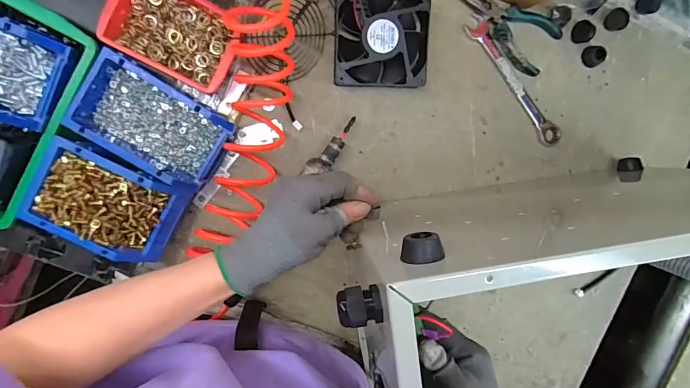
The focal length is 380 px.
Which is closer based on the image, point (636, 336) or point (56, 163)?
point (56, 163)

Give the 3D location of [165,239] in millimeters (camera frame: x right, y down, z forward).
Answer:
(-232, 59, 499)

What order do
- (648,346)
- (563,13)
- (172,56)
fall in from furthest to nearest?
(648,346), (563,13), (172,56)

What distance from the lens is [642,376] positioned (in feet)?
2.159

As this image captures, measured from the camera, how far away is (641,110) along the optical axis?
1.928 ft

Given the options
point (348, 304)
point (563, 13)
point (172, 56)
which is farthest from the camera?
point (563, 13)

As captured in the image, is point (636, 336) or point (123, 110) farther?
point (636, 336)

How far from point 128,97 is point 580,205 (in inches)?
25.33

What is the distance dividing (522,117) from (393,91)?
0.196 metres

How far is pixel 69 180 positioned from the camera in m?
0.438

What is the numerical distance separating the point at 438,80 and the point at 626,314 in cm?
55.9

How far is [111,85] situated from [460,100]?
1.487 feet

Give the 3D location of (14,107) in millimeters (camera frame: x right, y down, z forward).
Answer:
(-357, -94, 419)

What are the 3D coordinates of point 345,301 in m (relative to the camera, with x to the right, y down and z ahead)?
(0.001, 0.075, 0.267)

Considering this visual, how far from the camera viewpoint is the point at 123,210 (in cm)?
46.3

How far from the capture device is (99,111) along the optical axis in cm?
46.5

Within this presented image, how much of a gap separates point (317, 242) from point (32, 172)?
0.355 meters

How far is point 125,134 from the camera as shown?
0.477 metres

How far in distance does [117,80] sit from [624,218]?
71.6 centimetres

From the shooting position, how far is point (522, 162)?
574 mm

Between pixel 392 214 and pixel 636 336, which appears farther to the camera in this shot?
pixel 636 336

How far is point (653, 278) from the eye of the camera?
67.2cm

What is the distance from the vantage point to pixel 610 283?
1.964 ft
